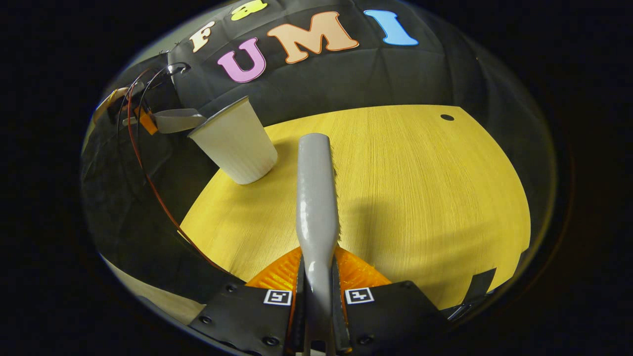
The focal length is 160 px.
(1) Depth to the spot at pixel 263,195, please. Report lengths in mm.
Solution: 329
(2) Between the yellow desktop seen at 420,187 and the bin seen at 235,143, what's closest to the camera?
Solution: yellow desktop
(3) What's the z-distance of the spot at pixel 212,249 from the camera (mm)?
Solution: 277
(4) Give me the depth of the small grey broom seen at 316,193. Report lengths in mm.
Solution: 118
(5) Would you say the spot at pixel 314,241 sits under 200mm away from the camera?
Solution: yes
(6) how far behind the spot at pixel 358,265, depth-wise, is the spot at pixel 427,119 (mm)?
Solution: 221
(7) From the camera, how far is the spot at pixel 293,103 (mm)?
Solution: 577
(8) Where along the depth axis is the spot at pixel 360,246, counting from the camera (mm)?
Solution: 197
